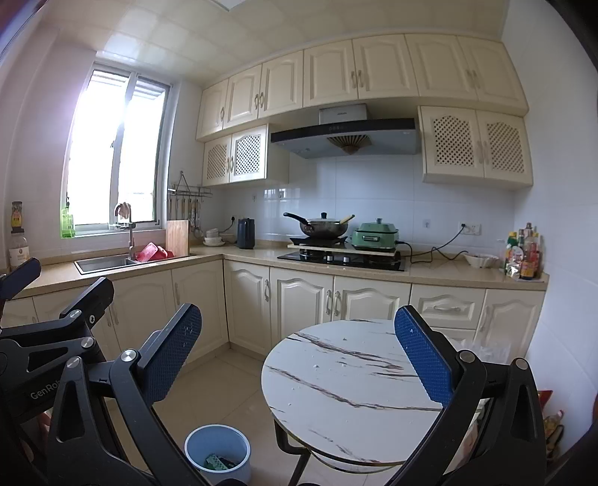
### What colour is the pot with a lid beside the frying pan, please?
The pot is green.

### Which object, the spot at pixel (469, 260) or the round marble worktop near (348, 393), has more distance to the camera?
the spot at pixel (469, 260)

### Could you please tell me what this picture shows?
It shows a home kitchen with fitted cupboards, a cooking area and a table, seen from a camera mounted among black robotic gripper parts.

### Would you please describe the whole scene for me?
Cream cupboards line the walls above and below an L-shaped counter, with a sink by a bright window and a range hood over the hob. Cookware sits on and around the hob, and bottles are grouped at the right end of the counter. In front are a table with a veined white top and a bin on the tiled floor, with dark gripper arms framing the view.

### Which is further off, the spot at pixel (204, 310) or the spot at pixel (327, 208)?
the spot at pixel (327, 208)

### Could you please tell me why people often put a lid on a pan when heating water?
A lid keeps heat and steam in, so the water heats up faster.

